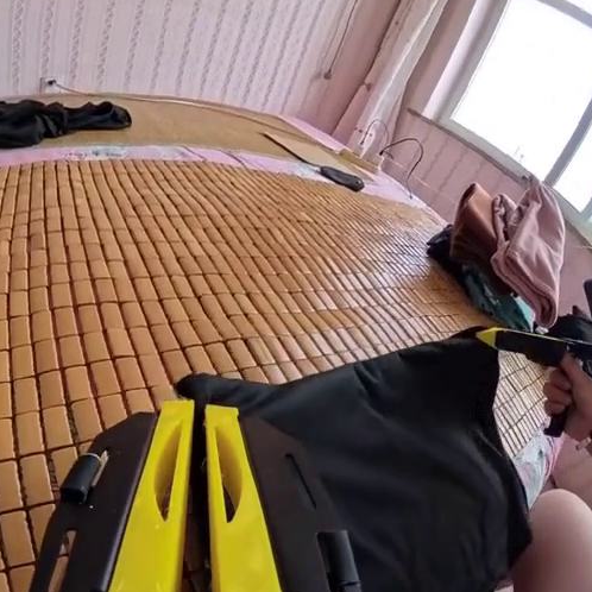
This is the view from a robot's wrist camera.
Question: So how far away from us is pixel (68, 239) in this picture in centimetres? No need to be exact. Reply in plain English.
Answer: Looks like 40cm.

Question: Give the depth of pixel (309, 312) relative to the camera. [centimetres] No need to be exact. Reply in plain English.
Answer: Depth: 50cm.

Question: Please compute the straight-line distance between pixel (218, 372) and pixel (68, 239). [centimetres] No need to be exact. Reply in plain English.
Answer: Estimated: 30cm.

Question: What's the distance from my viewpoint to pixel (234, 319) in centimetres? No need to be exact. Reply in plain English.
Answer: Estimated at 41cm.

